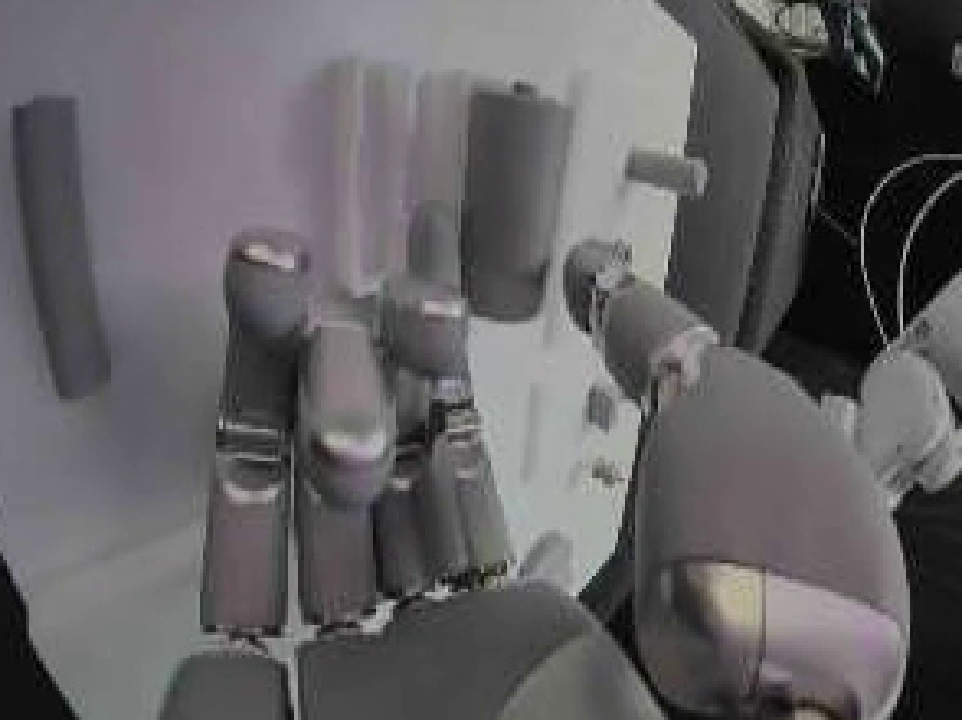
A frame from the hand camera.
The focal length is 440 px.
| true width of the grey cylinder | 1.3 inches. |
| the grey cylinder distance to camera | 5.3 inches. |
